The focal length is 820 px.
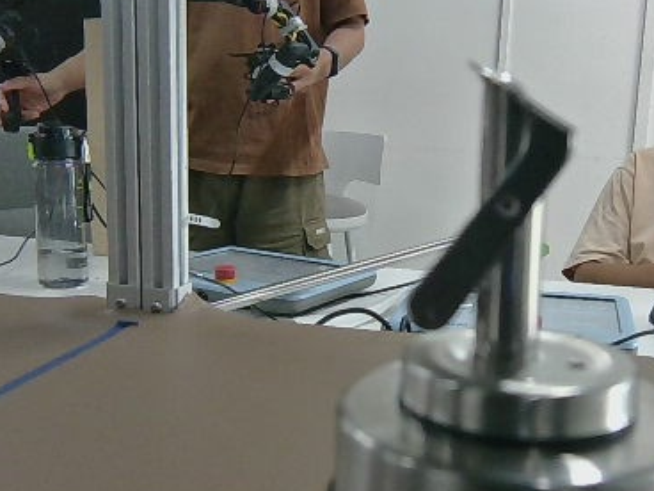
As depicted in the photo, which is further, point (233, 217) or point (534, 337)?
point (233, 217)

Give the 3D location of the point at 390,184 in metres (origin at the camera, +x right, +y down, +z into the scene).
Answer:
(0.205, -0.199, 2.664)

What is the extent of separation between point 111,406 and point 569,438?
0.464m

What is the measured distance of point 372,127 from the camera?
2646mm

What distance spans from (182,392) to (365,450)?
0.458 metres

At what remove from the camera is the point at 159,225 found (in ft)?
2.341

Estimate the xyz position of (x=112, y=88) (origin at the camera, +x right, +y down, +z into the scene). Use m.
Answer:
(-0.174, -0.129, 0.702)

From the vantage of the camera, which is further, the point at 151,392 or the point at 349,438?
the point at 151,392

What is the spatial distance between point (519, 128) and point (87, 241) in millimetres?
1282

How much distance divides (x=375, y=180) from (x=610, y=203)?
95.9 centimetres

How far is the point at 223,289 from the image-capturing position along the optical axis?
1125 mm

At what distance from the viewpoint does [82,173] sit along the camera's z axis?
4.091 feet

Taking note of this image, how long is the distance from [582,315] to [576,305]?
0.164 feet

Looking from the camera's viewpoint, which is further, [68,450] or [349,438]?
[68,450]

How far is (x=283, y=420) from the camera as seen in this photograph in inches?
20.48

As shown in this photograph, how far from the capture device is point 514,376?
0.401 feet

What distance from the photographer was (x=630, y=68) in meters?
2.386

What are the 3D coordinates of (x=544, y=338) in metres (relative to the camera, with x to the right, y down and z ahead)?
(0.037, 0.016, 0.135)

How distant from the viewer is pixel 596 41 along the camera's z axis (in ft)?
7.872

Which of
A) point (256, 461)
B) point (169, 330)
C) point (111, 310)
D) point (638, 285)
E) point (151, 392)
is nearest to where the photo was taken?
point (256, 461)

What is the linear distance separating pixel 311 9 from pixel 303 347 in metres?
1.323

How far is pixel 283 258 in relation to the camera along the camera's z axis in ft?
4.343

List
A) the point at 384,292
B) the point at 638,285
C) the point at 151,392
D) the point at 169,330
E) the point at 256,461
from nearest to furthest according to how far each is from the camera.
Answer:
the point at 256,461 → the point at 151,392 → the point at 169,330 → the point at 384,292 → the point at 638,285
